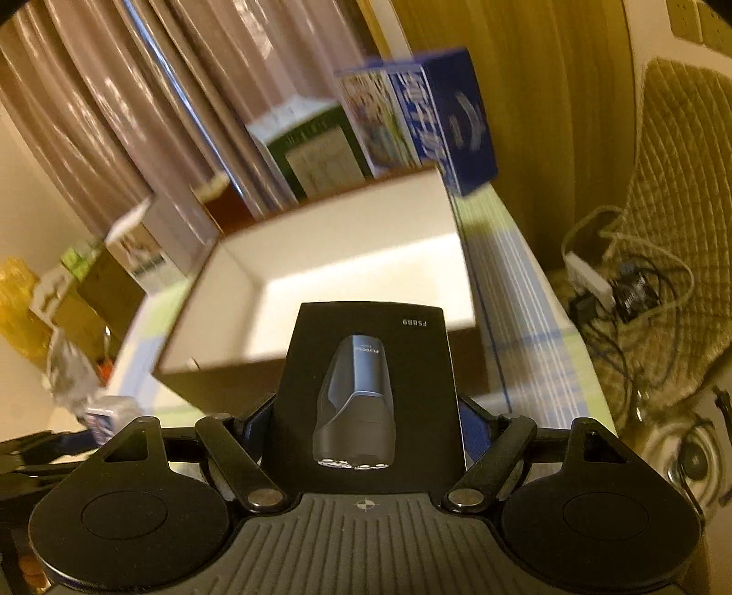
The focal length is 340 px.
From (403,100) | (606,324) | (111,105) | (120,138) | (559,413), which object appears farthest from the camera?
(120,138)

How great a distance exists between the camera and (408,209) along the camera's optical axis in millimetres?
429

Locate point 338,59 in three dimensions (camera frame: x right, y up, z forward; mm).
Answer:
(-109, 1036, 1097)

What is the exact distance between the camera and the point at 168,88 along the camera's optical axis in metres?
1.034

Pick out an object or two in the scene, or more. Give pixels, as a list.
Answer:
- black shaver box (366, 389)

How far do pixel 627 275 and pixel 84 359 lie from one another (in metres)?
1.766

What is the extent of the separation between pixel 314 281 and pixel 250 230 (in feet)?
0.400

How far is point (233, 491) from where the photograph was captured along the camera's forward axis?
58 mm

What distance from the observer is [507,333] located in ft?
1.111

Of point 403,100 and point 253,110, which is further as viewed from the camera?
point 253,110

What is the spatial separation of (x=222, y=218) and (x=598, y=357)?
0.786 m

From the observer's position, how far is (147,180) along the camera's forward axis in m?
1.333

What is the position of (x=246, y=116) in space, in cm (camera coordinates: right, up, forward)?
(-50.7, 85.1, 121.8)

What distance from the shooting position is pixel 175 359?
363mm

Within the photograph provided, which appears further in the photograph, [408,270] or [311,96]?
[311,96]

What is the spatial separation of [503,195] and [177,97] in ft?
4.440

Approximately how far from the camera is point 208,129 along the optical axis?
1209 millimetres

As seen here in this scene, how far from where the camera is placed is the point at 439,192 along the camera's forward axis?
0.405 m
